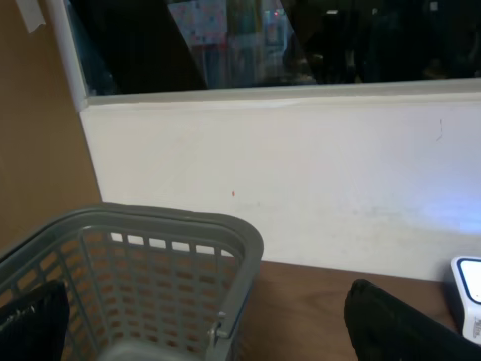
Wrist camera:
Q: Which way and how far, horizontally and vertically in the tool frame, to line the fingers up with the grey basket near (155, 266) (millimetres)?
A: left by 68 millimetres; down by 226 millimetres
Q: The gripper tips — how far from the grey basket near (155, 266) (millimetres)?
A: 362 millimetres
